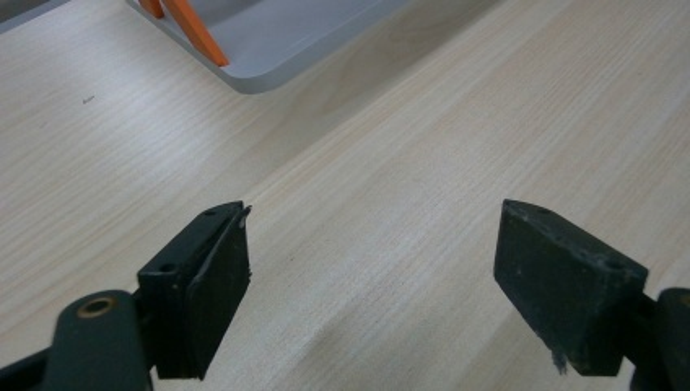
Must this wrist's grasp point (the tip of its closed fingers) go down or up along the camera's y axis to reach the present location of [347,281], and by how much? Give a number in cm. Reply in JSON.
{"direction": "down", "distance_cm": 2.7}

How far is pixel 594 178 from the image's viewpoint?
0.488ft

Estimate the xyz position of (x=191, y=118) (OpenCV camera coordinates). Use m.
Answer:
(-0.095, -0.048, 0.217)

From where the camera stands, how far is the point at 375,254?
14.6cm

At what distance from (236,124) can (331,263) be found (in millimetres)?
109

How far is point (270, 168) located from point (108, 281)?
0.297 feet

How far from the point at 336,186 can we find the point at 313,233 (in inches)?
1.05

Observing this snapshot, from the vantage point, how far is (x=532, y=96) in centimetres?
18.1

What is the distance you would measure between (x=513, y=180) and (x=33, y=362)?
6.37 inches

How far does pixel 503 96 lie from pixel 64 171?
0.835 feet

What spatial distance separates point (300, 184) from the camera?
0.569ft

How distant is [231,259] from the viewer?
0.084 metres

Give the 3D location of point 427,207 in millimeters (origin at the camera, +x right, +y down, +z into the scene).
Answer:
(36, 5, 154)

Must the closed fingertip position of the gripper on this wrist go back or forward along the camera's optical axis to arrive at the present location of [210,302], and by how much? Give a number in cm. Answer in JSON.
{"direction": "back", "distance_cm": 4.1}

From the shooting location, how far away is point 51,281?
16.5cm

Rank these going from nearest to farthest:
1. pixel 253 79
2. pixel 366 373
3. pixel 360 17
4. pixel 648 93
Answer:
pixel 366 373 < pixel 648 93 < pixel 253 79 < pixel 360 17

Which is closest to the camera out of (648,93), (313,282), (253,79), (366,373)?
(366,373)

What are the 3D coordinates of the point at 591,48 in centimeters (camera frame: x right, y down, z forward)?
(13.7, -8.2, 19.4)

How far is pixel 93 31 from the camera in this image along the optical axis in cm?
31.2

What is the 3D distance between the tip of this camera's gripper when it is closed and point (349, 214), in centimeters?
4.6

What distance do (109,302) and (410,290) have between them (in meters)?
0.101

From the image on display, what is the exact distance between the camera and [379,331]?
0.128 m

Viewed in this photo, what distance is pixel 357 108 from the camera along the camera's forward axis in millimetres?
198

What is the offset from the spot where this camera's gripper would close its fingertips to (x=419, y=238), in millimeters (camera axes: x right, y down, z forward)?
(21, 10, 33)

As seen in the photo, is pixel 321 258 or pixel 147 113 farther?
pixel 147 113

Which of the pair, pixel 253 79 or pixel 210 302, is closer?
pixel 210 302

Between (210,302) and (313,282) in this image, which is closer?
(210,302)
